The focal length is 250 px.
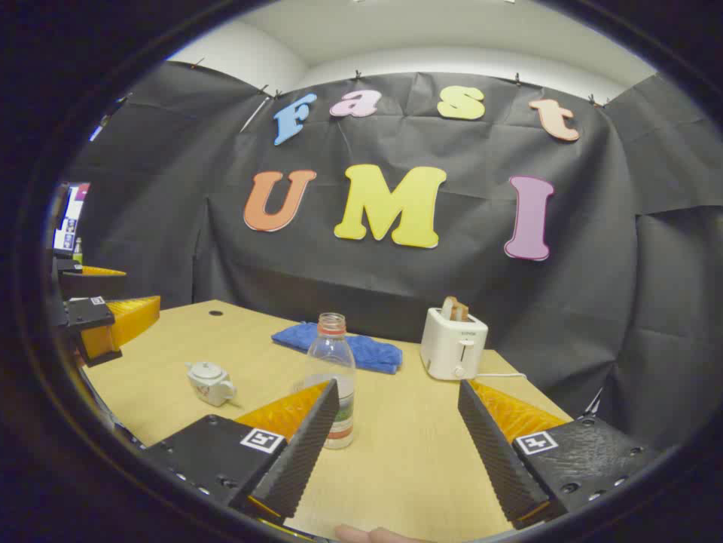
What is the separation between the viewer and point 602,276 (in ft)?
1.535

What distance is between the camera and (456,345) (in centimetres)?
48.7

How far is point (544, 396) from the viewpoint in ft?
1.171

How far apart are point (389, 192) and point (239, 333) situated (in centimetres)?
70.8

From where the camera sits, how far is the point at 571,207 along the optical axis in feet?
1.713

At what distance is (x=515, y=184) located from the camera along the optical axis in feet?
1.958

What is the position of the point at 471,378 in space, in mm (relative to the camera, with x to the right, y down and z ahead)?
(250, 290, 484)

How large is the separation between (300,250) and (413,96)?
88.7 cm

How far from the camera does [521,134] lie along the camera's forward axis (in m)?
0.602

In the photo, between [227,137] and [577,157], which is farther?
[227,137]

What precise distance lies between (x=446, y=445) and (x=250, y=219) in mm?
1133

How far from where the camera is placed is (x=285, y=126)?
1.042 m

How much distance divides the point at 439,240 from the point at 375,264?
22.4cm

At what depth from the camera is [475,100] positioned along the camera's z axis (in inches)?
26.76

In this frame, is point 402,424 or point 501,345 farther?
point 501,345

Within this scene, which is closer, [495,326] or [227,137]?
[495,326]

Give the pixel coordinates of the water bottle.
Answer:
(332,373)

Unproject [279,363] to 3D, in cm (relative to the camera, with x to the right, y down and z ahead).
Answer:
(-20.3, 24.2, 52.2)
